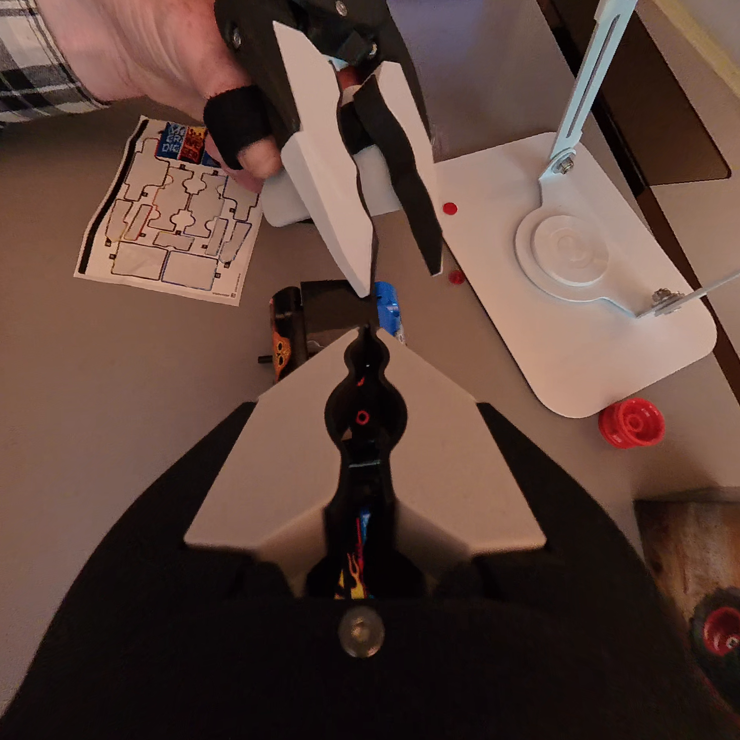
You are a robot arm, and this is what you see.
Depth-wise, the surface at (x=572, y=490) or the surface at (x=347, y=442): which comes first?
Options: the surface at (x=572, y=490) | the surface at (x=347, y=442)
the surface at (x=572, y=490)
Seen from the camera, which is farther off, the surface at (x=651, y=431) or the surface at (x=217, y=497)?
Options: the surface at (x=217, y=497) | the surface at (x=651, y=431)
the surface at (x=651, y=431)
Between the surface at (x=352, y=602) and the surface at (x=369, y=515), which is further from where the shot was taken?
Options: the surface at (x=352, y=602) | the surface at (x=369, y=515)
the surface at (x=369, y=515)
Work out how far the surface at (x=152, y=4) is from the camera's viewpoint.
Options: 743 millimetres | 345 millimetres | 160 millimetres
160 millimetres
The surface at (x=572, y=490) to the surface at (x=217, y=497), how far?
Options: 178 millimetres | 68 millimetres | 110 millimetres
68 millimetres
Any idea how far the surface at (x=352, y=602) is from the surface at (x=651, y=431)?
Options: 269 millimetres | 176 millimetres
269 millimetres
